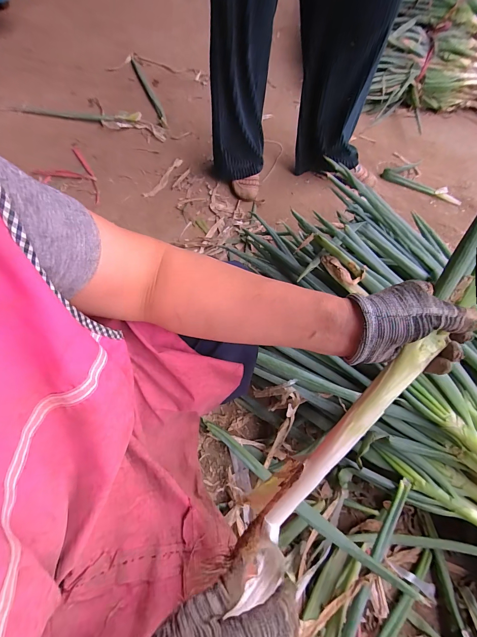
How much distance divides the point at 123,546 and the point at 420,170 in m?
1.371

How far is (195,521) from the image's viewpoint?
39.7cm

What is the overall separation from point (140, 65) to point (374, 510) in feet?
5.852

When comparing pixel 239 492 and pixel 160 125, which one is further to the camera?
pixel 160 125

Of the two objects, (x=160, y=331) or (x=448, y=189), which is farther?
(x=448, y=189)

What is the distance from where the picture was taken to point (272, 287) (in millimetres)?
279

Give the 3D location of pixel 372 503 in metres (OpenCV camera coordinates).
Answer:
(0.288, 0.398, 0.643)

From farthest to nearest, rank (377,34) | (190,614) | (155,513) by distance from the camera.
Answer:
(377,34)
(155,513)
(190,614)

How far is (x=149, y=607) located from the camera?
0.343 meters

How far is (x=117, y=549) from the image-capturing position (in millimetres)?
344

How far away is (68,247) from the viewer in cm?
21.1

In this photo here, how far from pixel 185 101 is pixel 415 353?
4.324 ft

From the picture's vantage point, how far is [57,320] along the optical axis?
0.643ft

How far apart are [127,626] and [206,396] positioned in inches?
10.24

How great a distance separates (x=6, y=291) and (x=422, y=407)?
22.30 inches

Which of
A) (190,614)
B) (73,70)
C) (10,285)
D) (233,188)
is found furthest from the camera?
(73,70)

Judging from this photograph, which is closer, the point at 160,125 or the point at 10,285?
the point at 10,285

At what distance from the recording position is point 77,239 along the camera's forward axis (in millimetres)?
217

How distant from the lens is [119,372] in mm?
274

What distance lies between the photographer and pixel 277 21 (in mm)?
1450

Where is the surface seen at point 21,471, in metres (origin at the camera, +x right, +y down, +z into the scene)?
(-0.159, 0.111, 0.218)

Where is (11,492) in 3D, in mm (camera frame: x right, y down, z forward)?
(-158, 121, 208)

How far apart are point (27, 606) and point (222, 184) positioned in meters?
1.034
